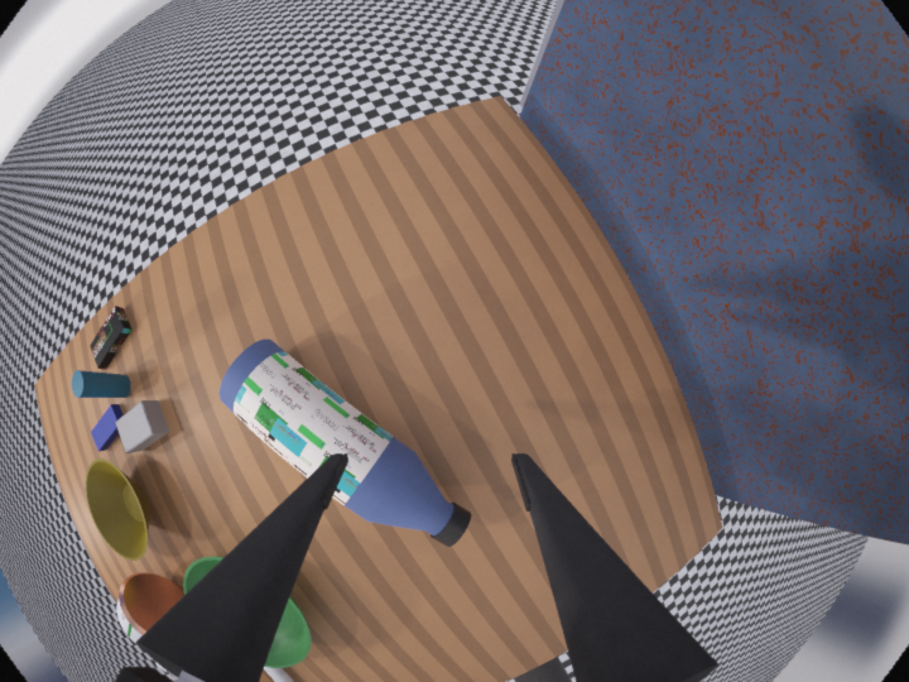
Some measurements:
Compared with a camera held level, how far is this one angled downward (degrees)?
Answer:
81
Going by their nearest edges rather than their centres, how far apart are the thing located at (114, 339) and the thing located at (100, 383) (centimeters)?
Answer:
2.3
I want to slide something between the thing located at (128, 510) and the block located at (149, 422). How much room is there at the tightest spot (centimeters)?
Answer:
1.6
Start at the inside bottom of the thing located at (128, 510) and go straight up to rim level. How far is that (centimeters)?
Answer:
3.4
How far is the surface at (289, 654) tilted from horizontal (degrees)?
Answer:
59
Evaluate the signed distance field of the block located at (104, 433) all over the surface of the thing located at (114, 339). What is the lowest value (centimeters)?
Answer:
4.2
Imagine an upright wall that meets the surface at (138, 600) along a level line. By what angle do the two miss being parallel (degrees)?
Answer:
0
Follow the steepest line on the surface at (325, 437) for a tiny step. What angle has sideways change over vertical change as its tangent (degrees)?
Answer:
72
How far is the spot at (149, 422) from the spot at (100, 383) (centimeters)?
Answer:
6.4
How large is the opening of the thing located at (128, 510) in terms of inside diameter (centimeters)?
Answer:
9.5
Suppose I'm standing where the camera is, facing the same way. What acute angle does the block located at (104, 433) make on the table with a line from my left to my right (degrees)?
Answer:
38
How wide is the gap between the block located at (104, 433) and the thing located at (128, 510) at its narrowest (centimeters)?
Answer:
2.7
